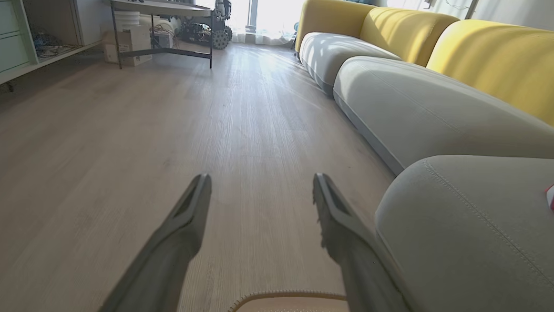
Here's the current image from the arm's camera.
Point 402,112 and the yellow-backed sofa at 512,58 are 67.6 centimeters apart.
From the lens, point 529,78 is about 110.2 centimeters away.
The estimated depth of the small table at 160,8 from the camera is 181.5 centimeters.
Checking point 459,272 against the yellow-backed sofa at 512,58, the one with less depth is point 459,272.
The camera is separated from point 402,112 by 104.5 centimeters.
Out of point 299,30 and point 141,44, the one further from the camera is point 299,30.
